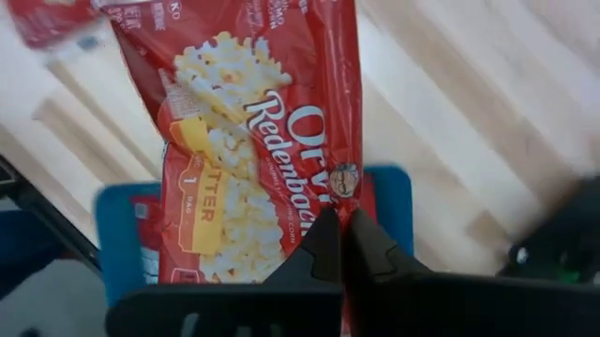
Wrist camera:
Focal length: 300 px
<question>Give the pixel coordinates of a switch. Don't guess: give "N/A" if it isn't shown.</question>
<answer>N/A</answer>
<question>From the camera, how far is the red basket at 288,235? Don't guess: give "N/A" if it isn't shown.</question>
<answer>N/A</answer>
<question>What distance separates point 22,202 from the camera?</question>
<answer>approximately 30.6 centimeters</answer>
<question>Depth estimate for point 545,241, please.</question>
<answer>approximately 27.0 centimeters</answer>
